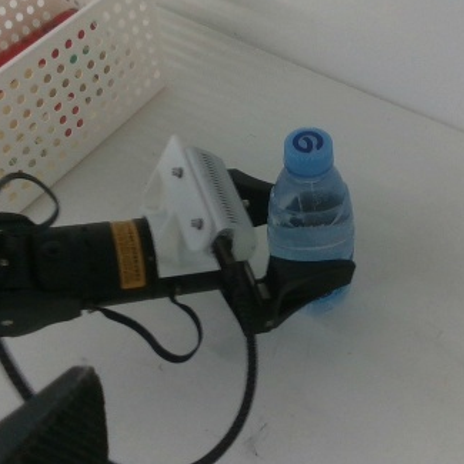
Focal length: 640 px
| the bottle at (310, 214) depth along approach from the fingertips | 31.4 cm. |
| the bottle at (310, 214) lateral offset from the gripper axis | Right: 2.4 cm. |
